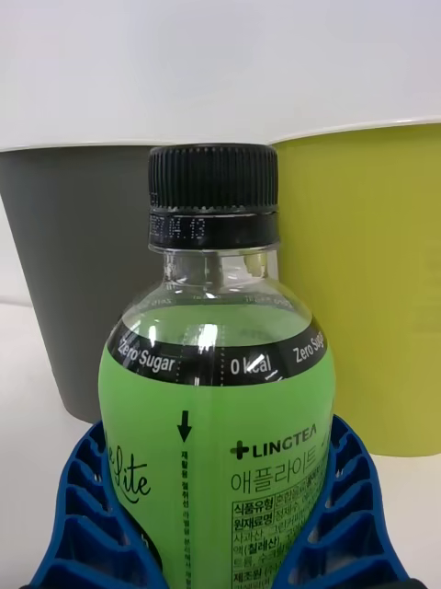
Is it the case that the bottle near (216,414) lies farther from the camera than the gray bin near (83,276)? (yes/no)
No
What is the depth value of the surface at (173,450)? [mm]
About 82 millimetres
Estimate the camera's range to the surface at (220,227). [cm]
About 8.7 centimetres
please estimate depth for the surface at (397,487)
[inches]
About 9.6 inches
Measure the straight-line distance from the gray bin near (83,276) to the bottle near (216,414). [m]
About 0.205 metres
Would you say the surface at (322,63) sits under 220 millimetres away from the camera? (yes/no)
No
